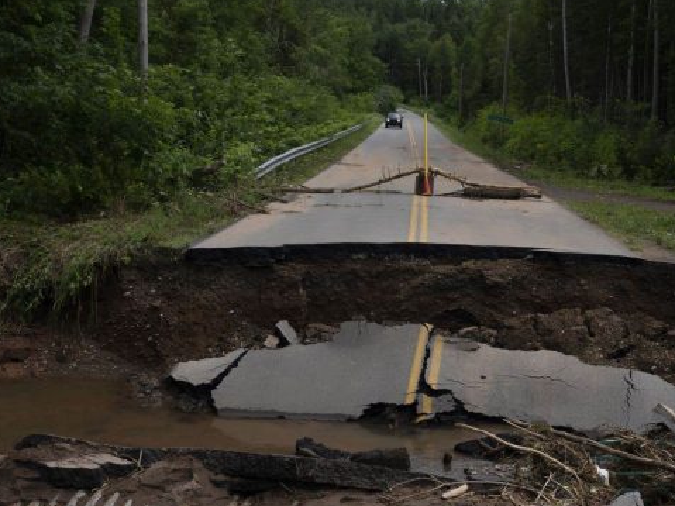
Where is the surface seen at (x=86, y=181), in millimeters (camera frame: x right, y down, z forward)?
(-4061, -1159, 13349)

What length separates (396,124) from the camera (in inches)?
2569

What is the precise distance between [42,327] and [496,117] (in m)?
27.5

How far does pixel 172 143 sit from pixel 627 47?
32172 millimetres

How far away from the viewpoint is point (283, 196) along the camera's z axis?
55.9ft

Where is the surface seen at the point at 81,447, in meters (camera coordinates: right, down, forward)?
(-1.80, 1.37, 5.69)

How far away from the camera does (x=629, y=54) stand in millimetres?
40496

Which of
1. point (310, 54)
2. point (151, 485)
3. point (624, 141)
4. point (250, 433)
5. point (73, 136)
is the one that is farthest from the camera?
point (310, 54)

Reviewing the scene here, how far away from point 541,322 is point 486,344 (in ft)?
2.53

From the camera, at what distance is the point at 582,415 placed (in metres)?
7.57

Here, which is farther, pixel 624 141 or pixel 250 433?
pixel 624 141

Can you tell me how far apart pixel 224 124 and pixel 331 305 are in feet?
40.0

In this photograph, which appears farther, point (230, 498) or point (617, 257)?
point (617, 257)

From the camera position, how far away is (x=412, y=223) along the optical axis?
13.1m

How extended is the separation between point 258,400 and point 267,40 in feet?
122

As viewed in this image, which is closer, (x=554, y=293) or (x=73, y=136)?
(x=554, y=293)

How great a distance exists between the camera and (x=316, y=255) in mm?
10682

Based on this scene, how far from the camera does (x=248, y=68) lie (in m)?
34.9

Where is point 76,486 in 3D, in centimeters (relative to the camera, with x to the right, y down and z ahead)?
(-166, 149, 515)

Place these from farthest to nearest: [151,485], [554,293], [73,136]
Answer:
[73,136] → [554,293] → [151,485]

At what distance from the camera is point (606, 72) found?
44.3 metres

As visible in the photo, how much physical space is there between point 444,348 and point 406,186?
1190 centimetres

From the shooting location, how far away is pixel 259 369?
345 inches
